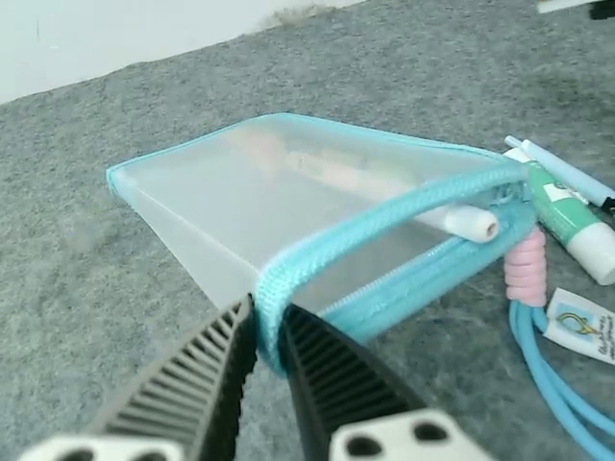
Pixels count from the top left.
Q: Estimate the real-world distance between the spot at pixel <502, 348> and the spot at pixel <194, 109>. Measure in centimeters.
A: 24.4
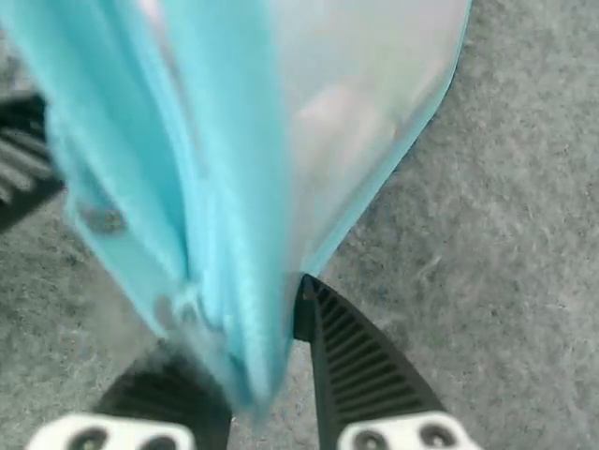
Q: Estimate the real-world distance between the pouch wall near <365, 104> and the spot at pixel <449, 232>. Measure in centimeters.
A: 8.0
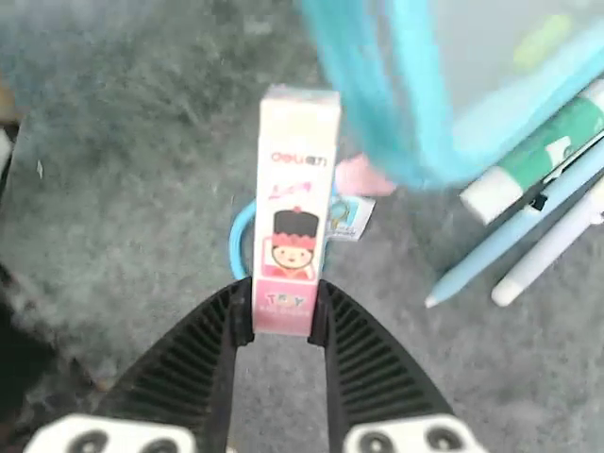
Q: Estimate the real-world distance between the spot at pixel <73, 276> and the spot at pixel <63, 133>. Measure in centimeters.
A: 7.3
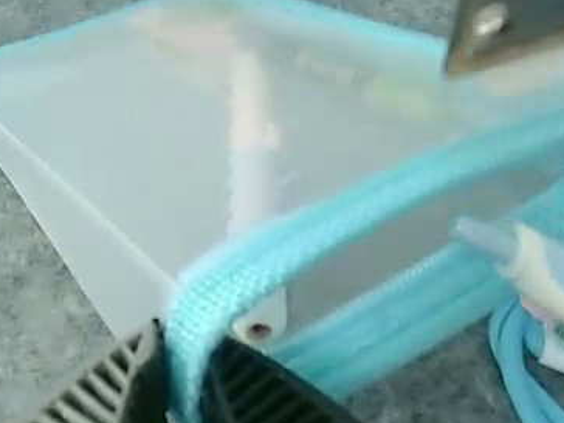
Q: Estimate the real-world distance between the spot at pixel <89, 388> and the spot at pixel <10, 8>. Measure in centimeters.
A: 23.2
